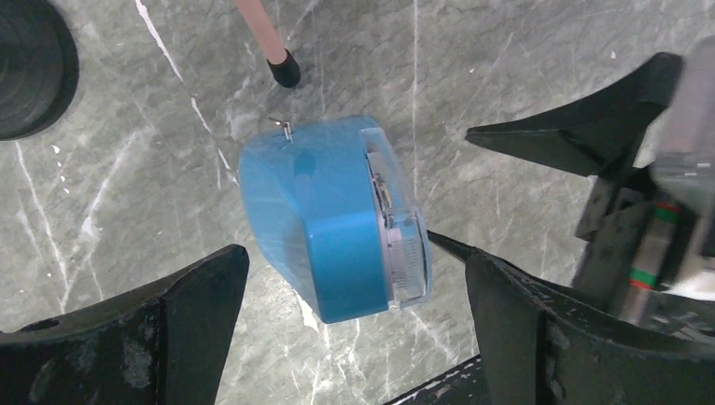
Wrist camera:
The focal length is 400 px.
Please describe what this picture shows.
The picture shows a glossy blue object with a transparent side resting on a grey, marble-patterned surface, with black gripper fingers around it, a pink rod above it and part of a round black object in the upper left corner.
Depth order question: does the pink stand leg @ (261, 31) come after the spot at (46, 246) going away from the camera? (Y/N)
N.
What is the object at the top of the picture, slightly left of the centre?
It is a slender pink rod with a black tip.
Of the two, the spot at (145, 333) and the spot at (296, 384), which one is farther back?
The spot at (296, 384).
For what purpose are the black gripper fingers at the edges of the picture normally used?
They are normally used for grasping and holding objects.
